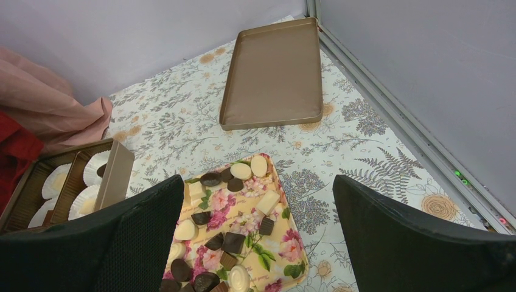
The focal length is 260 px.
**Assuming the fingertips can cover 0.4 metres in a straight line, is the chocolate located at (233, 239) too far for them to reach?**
no

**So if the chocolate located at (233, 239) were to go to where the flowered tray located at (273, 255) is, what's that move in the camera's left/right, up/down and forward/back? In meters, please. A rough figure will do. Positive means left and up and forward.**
[-0.06, -0.02, -0.01]

